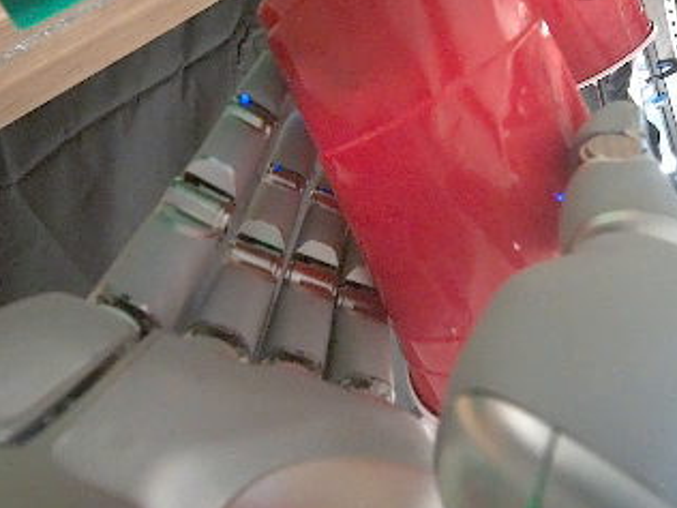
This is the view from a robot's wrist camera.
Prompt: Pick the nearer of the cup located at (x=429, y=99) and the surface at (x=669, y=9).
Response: The cup located at (x=429, y=99).

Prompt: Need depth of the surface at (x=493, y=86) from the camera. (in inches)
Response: Approximately 3.7 in.

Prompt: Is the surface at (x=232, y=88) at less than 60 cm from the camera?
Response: Nope.

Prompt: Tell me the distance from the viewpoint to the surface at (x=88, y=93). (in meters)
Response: Approximately 0.677 m.

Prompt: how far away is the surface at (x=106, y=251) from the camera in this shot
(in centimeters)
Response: Approximately 71.0 cm.

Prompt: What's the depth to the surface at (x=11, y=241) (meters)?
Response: Approximately 0.659 m.

